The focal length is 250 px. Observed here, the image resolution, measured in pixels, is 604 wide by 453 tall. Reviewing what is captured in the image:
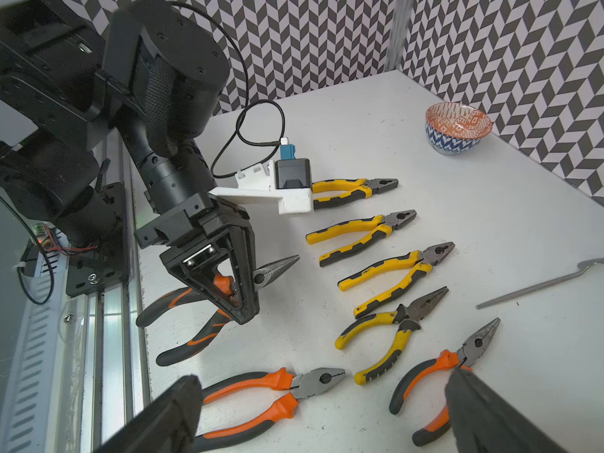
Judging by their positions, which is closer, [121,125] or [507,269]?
[121,125]

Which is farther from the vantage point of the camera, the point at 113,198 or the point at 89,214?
the point at 113,198

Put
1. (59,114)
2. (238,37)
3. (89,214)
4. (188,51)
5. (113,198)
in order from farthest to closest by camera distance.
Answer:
(238,37) > (113,198) > (89,214) > (59,114) > (188,51)

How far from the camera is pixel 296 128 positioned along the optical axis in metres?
0.563

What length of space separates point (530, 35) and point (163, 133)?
1.989ft

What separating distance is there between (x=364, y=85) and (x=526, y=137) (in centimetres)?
38.6

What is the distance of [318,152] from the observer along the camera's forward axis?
0.507 metres

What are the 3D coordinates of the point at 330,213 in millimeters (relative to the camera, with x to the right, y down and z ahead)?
(48, -18, 409)

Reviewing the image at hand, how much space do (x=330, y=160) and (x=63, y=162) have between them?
1.258 feet

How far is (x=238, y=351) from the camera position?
285mm

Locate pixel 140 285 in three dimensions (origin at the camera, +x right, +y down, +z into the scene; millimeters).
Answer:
(-215, 74, 338)

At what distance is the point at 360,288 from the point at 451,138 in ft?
1.070

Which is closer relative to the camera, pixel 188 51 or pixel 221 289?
pixel 188 51

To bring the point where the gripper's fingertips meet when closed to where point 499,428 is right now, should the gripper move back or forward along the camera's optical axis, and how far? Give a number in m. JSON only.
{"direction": "back", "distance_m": 0.033}

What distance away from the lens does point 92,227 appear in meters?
0.350

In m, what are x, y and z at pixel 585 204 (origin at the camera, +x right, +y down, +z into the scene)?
(0.489, -0.036, 0.422)

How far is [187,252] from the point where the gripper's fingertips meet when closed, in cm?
15.7

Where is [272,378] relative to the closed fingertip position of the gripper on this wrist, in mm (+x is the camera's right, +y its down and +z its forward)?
(-33, 92, 162)

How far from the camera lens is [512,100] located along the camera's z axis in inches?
19.19

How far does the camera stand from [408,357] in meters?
0.278

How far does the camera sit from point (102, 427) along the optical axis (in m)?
0.245

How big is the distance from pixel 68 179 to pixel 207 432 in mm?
300

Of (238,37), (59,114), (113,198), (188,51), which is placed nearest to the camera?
(188,51)

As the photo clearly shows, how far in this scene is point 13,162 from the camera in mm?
259

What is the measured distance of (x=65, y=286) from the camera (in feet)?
1.100

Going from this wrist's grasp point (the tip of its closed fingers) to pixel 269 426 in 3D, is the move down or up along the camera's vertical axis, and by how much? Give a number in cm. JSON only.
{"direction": "down", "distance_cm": 12.7}

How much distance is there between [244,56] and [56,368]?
607mm
